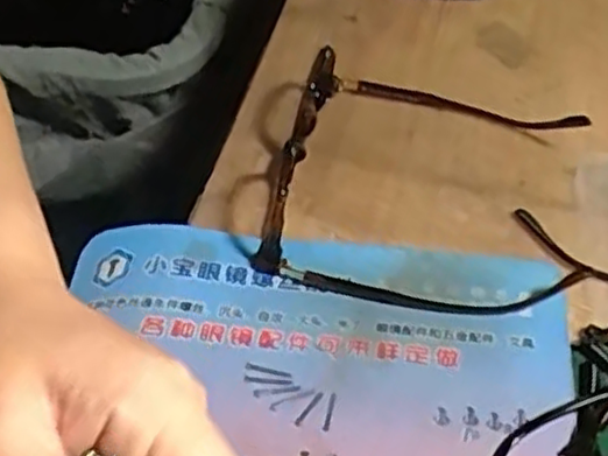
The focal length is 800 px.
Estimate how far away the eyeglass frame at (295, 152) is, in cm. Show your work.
Opposite edges: (275, 177), (585, 275)
Actual size ≈ 16.6 cm
Size in the image = √((585 − 275)² + (275 − 177)²) = 325 px
Depth = focal length × actual size / size in the image = 800 × 16.6 / 325 = 40.9 cm
